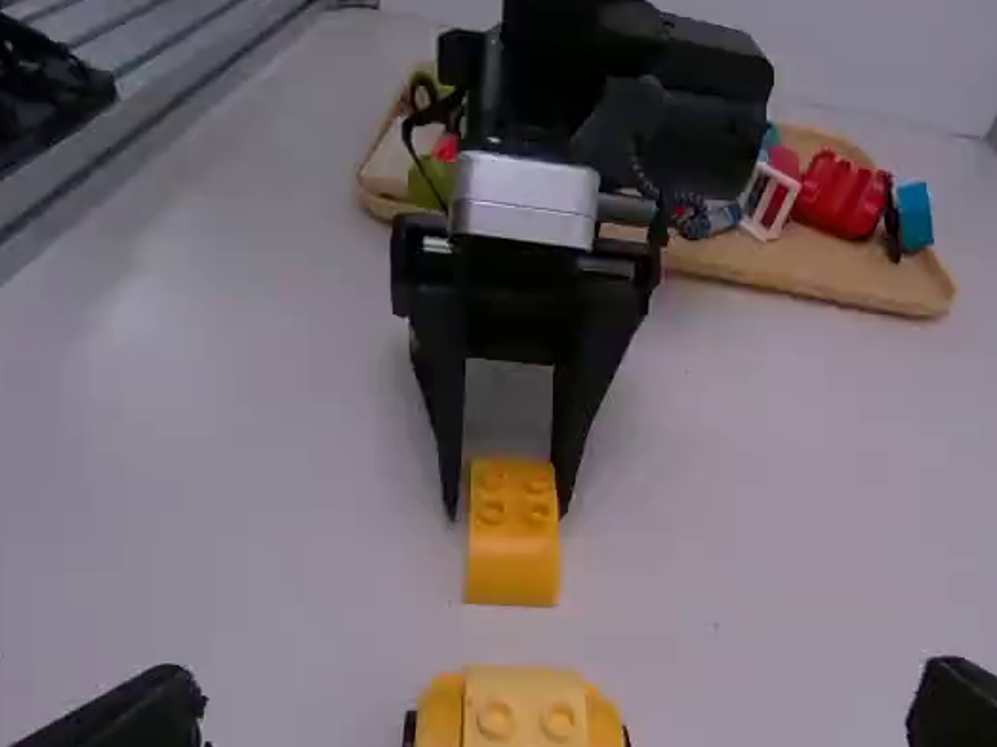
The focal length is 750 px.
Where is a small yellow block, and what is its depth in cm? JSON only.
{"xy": [511, 568], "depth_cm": 25.3}
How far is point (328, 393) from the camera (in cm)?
32.0
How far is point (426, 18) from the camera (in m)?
0.72
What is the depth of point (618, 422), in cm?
34.0
